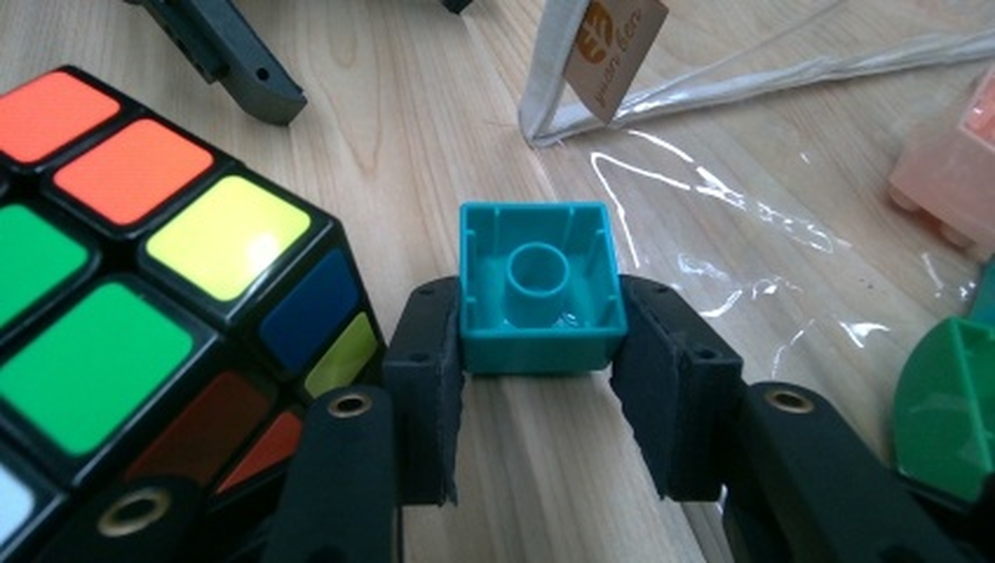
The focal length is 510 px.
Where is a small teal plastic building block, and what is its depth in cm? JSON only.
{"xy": [510, 233], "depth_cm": 10.1}
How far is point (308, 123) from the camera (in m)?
0.153
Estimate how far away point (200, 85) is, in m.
0.159
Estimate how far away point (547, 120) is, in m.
0.143
